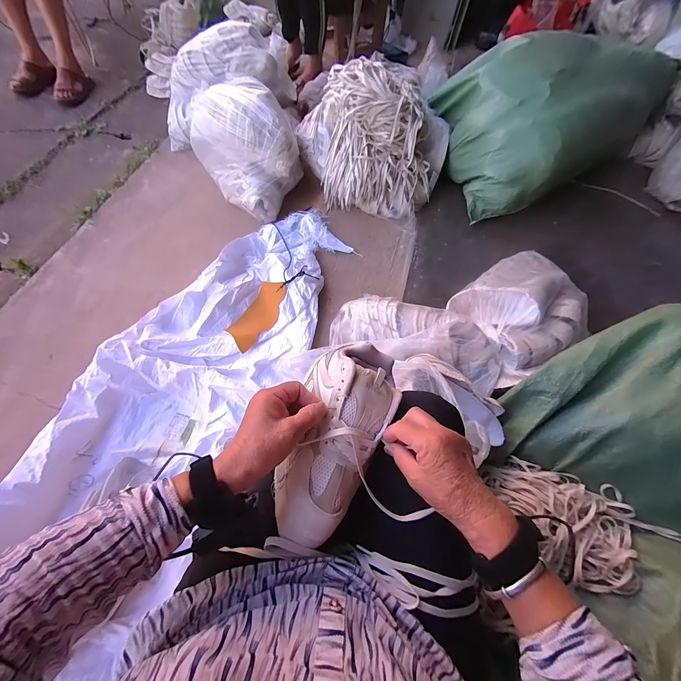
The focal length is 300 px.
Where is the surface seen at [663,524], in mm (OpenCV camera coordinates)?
(633, 361, 590)

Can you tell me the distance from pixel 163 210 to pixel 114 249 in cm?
22.6

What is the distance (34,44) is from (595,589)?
3001 millimetres

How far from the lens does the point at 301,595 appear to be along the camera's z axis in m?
0.291

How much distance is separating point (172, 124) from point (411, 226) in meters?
1.137

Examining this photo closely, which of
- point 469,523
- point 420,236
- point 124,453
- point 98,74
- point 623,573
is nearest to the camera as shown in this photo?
point 469,523

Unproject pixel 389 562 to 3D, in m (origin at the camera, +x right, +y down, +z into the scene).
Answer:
(0.056, 0.250, 0.338)

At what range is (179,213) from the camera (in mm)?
1149

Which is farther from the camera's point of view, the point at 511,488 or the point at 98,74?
the point at 98,74

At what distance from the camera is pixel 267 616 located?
267 millimetres

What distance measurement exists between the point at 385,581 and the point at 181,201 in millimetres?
1326

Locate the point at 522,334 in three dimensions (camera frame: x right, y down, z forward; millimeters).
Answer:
(423, -13, 698)

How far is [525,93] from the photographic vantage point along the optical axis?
3.028 feet

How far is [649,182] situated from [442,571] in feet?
6.060

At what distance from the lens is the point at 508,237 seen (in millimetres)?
1118

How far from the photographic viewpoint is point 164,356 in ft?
2.721

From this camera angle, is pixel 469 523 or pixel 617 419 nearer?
pixel 469 523

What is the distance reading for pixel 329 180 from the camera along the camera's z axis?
3.546ft

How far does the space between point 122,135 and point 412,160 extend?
4.759ft

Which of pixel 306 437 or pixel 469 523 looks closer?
pixel 469 523

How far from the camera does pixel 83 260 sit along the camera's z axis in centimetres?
108.8

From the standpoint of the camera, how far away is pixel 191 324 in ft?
3.089

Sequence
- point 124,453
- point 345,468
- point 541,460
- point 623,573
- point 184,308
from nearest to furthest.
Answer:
point 345,468 < point 623,573 < point 541,460 < point 124,453 < point 184,308
